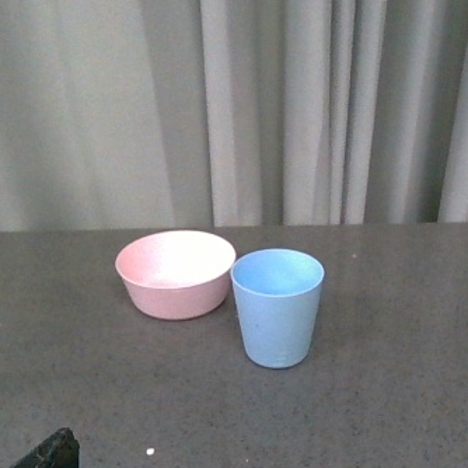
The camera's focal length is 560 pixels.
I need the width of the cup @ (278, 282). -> 6.6 centimeters
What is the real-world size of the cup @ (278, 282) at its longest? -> 10.3 centimeters
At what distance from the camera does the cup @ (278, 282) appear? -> 50.0 centimeters
